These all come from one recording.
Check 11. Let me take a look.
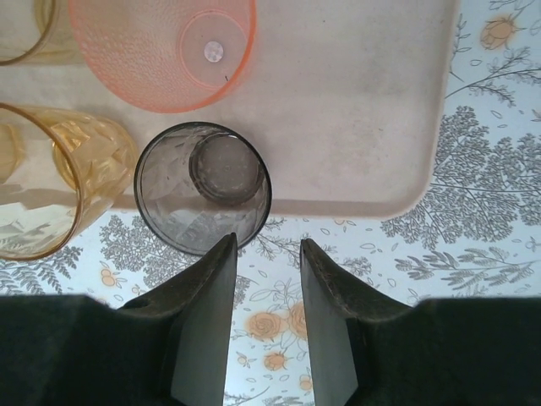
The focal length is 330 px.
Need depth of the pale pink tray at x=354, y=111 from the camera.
23.1 cm
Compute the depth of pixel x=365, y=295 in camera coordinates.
8.3 cm
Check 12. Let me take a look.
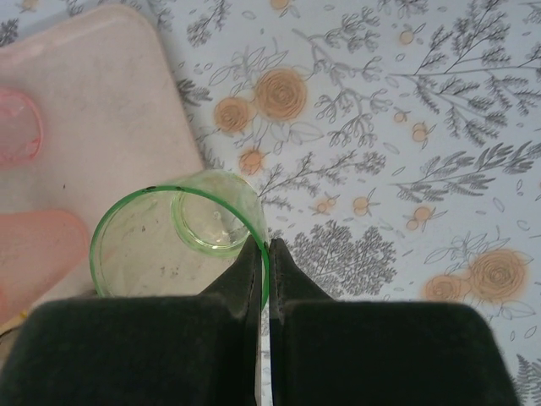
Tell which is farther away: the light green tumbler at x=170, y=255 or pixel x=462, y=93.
pixel x=462, y=93
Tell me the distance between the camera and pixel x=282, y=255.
11.7 cm
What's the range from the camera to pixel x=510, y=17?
22.3 cm
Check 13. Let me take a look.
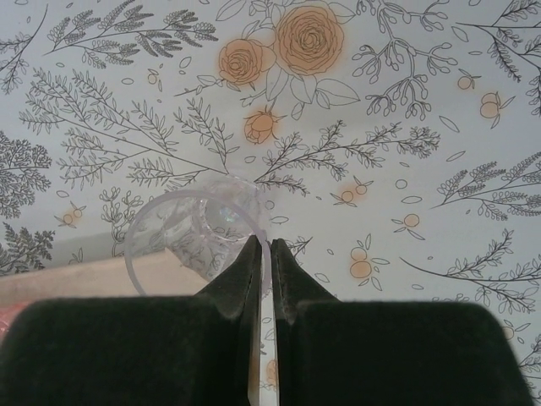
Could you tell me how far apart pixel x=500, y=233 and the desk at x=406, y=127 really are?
8.3 cm
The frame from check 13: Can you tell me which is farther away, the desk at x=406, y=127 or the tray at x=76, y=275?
the tray
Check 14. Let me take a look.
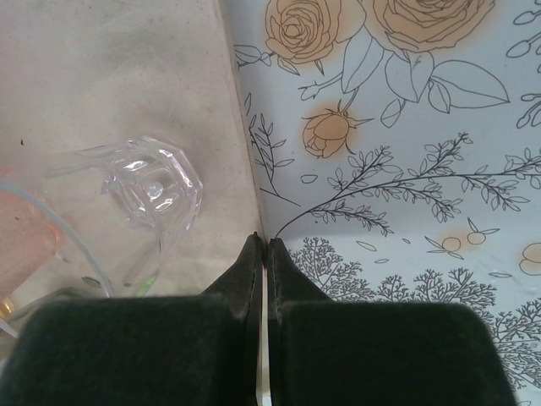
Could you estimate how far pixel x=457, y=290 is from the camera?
14.0 cm
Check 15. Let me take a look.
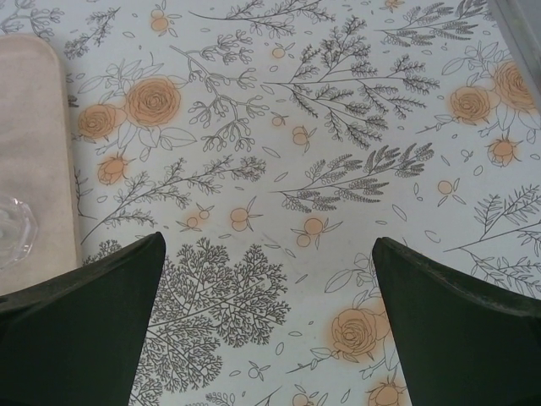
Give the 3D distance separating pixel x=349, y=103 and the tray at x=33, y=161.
21.9 cm
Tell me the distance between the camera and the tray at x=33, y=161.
22.1 cm
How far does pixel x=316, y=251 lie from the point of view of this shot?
20.7 cm
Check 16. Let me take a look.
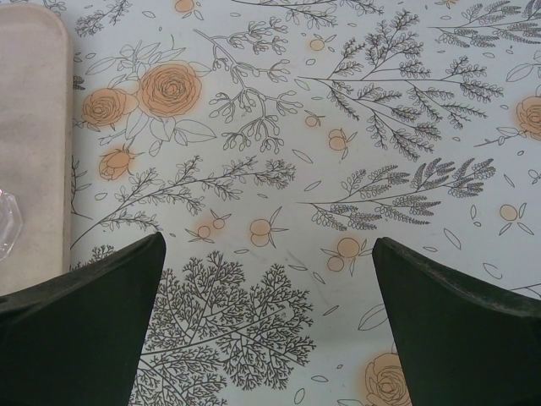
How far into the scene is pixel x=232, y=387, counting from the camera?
15.8 cm
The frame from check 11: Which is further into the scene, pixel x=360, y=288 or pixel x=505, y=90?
pixel x=505, y=90
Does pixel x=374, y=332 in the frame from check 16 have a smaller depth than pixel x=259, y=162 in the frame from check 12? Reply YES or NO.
YES
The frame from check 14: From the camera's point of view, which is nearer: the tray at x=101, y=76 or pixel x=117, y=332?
pixel x=117, y=332
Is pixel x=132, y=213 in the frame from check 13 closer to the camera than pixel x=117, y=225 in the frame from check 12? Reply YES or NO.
NO
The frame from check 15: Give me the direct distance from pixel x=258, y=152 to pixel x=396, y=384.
16.3 cm
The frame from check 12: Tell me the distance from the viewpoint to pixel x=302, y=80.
24.7 cm
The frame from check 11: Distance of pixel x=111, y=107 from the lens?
24.0 cm
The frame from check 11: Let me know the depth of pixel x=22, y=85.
24.0 cm
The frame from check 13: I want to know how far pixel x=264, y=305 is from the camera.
7.8 cm
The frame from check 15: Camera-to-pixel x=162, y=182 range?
22.0 cm
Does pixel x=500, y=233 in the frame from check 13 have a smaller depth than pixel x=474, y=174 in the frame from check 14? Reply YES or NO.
NO
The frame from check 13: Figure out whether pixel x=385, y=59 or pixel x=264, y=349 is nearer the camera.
pixel x=264, y=349
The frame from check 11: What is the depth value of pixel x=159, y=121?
24.1 cm
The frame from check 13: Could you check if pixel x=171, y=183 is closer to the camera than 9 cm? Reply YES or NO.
NO
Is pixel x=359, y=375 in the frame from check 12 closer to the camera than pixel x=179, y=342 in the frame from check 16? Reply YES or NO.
YES
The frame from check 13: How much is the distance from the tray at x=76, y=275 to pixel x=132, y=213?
6.2 cm
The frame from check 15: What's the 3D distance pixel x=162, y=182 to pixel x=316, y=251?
11.0 cm
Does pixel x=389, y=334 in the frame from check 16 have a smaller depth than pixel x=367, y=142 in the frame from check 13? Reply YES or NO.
YES
